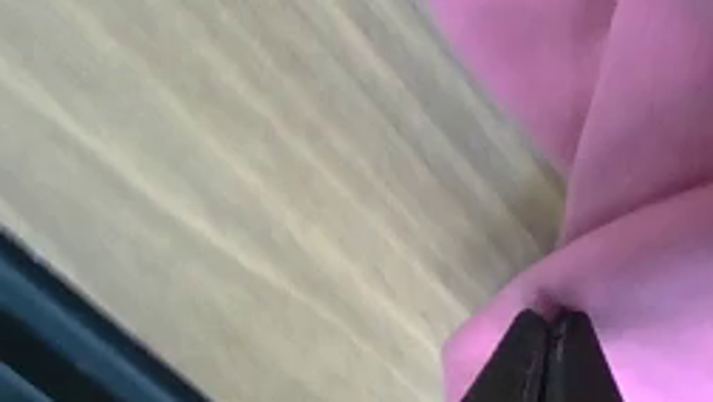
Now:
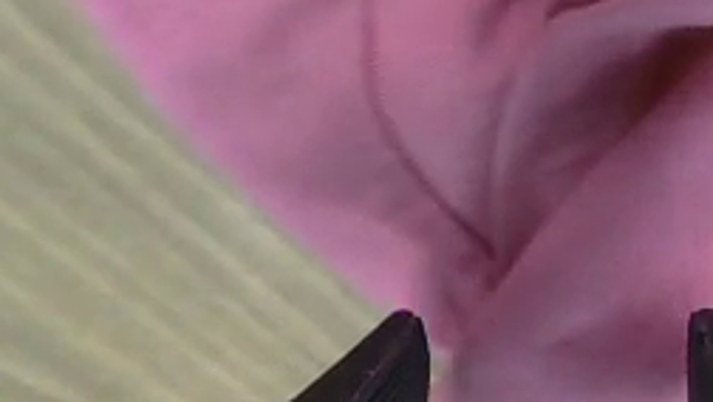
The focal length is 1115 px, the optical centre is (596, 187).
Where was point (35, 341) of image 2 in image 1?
[255, 222]
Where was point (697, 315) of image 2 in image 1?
on the gripper
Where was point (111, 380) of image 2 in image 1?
[326, 274]
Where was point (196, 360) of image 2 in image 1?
[419, 273]
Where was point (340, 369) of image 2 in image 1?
on the gripper
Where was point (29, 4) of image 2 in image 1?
out of view
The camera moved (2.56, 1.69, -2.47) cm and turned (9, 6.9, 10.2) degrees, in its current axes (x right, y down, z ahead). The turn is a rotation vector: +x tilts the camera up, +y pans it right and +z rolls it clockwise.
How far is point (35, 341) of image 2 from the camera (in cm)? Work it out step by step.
Match in image 1: (255, 222)
Lens distortion: small
Corrected for the turn = (255, 222) rotated by (-9, -6.9, -10.2) degrees = (121, 482)
Parallax in y = 482 - 341 = 141 px
Pixels from centre = 482 - 187 = 295 px
Depth = (focal length * move down - pixels from centre * move ahead) / parallax = (1115 * 1.69 - 295 * (-2.47)) / 141 = (1884.35 - (-728.65)) / 141 = 2613 / 141 = 18.5 cm
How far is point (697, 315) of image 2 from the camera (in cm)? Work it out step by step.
Match in image 1: it moves with the camera, so can't triangulate
Estimated depth ~ 14.4 cm
